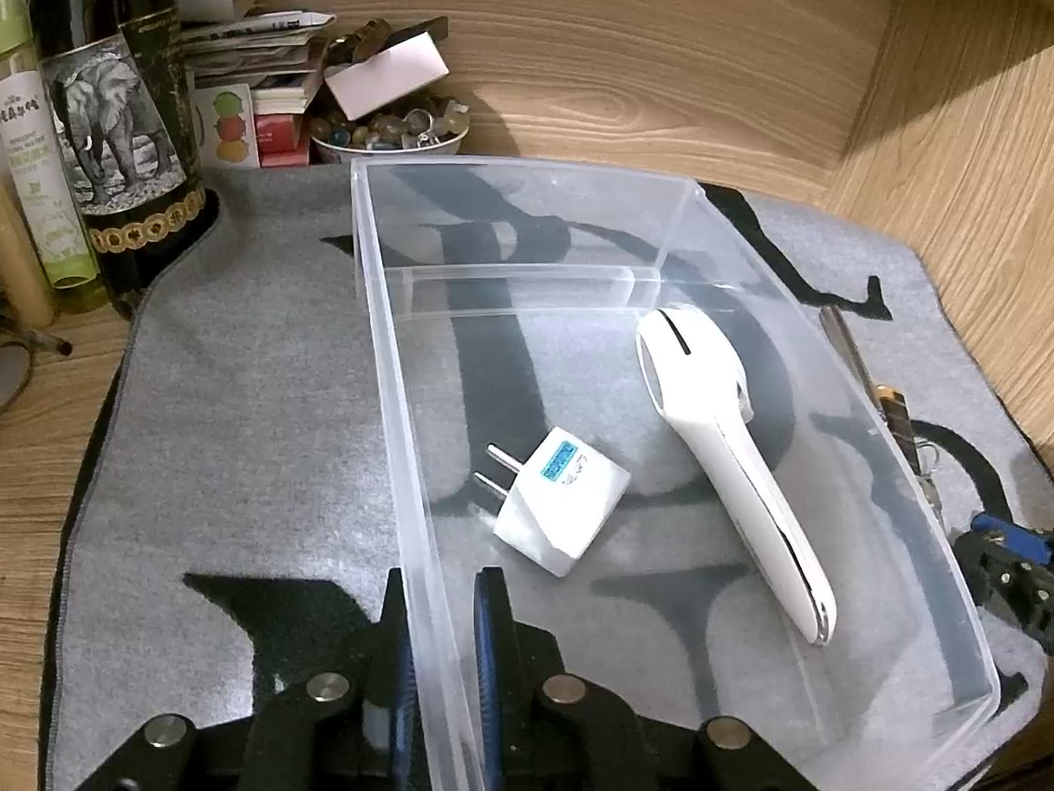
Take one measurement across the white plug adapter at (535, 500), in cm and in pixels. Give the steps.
Real size ~ 4.1 cm
Edge pixels: (507, 543), (577, 438)
Apparent size = sqrt((577 - 507)**2 + (543 - 438)**2) = 126 px
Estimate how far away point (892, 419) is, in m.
0.229
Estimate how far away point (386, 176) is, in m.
0.196
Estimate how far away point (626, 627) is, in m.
0.168
